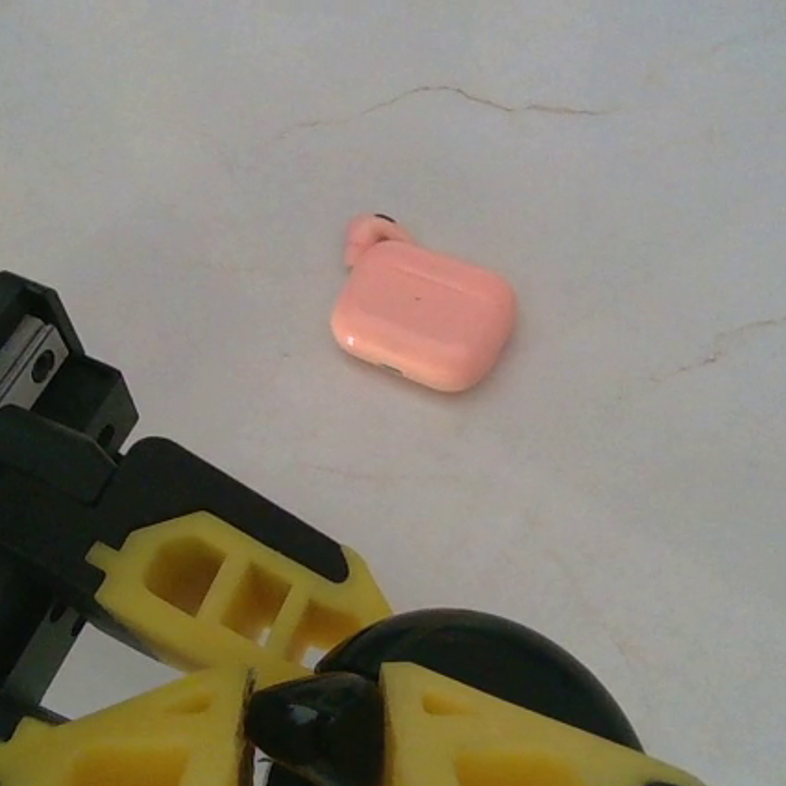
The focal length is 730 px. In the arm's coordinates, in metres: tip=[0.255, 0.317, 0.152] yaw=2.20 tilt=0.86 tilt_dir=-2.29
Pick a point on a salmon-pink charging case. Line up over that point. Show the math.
Salmon-pink charging case: at (418, 313)
Where the gripper would land: (317, 703)
Gap right in the picture ≈ 0.006 m
Gap up in the picture ≈ 0.125 m
Picture right, in the arm's axes = (cos(yaw), sin(yaw)) = (cos(2.20), sin(2.20)) = (-0.589, 0.808)
Picture up, in the arm's axes = (-sin(yaw), cos(yaw)) = (-0.808, -0.589)
Move = gap right × picture right + gap up × picture up = 0.006 × (-0.589, 0.808) + 0.125 × (-0.808, -0.589) = (-0.105, -0.069) m
Goal = tip + move = (0.255, 0.317) + (-0.105, -0.069) = (0.150, 0.248) m
Distance to move = √((-0.105)² + (-0.069)²) = 0.126 m
Lined up already (within 0.02 m)? 0.126 ≥ 0.02, so no
